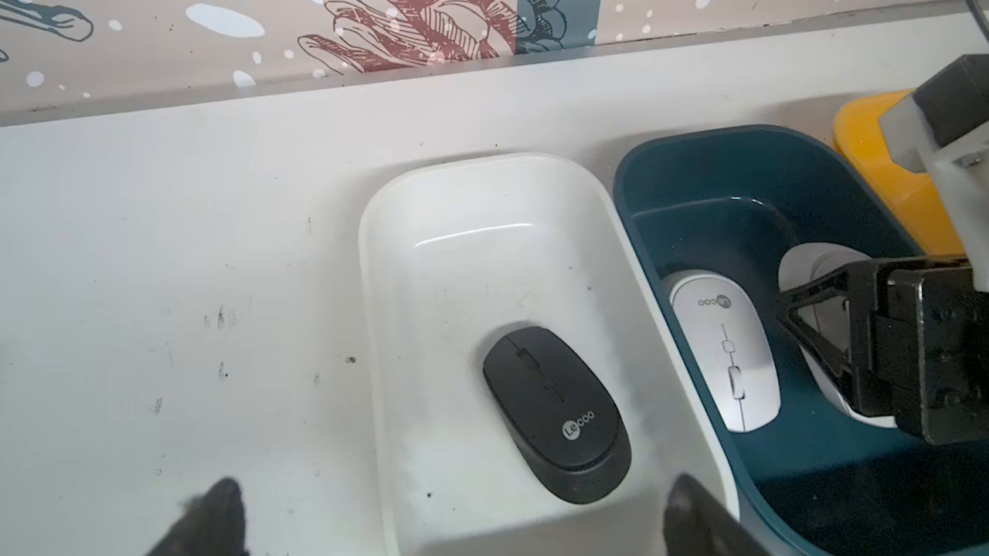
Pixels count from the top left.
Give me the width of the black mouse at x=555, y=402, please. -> approximately 59 mm
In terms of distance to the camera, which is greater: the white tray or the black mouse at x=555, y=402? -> the white tray
